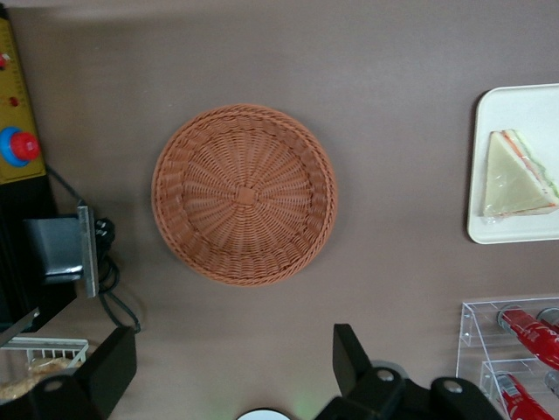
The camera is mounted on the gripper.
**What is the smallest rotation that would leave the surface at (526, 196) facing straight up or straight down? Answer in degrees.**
around 54°

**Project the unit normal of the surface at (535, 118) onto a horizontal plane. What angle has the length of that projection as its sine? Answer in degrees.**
around 0°

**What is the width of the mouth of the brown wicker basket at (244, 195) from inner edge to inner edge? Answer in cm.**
around 28 cm

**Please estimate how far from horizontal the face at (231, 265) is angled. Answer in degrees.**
around 51°

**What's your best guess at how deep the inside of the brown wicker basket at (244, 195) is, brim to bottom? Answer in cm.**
around 4 cm

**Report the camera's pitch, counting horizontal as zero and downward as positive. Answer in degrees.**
around 77°

